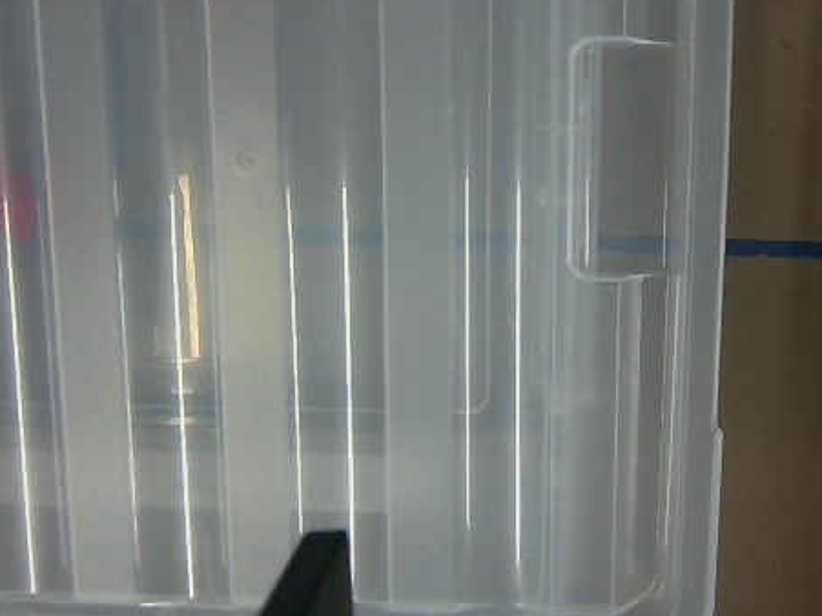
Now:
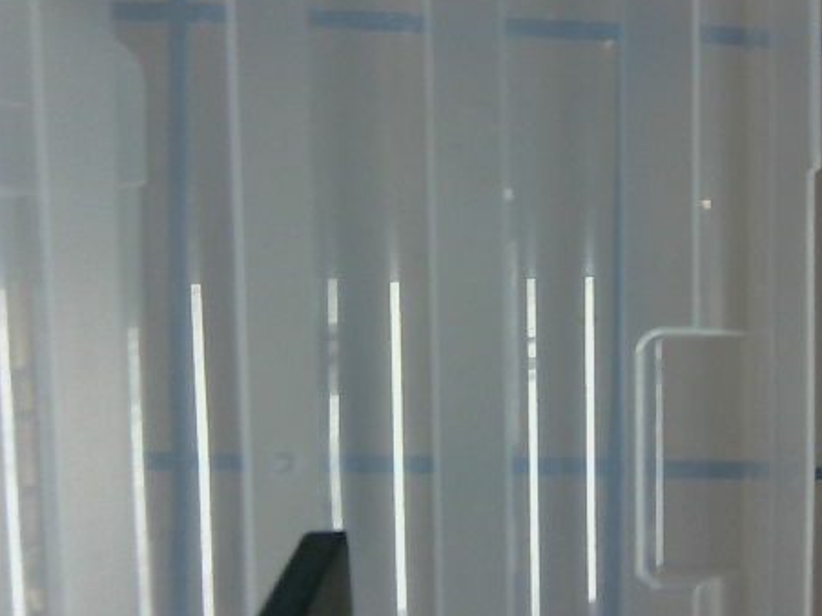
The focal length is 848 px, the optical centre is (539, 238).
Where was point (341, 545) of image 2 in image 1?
on the gripper
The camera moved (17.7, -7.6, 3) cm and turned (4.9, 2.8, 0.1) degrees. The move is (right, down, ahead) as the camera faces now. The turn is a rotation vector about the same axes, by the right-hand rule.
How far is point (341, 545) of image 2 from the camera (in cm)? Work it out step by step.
Same point in image 1: it moves with the camera, so can't triangulate
Depth: about 13.9 cm
